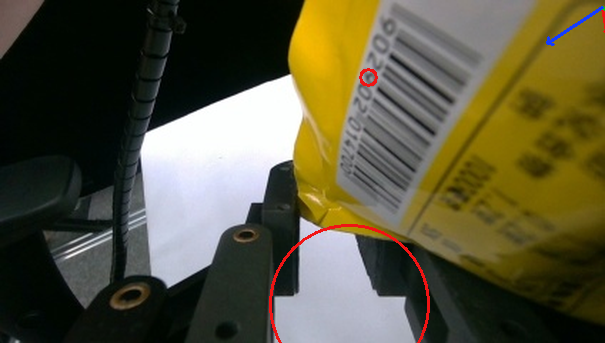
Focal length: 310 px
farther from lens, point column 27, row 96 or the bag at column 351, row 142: point column 27, row 96
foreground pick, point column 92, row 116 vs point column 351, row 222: point column 351, row 222
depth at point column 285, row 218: 80 millimeters
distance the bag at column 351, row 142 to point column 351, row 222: 24 millimeters
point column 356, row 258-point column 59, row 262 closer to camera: point column 356, row 258
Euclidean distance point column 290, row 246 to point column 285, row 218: 8 millimeters
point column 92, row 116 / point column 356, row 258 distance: 1097 millimeters
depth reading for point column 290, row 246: 81 millimeters
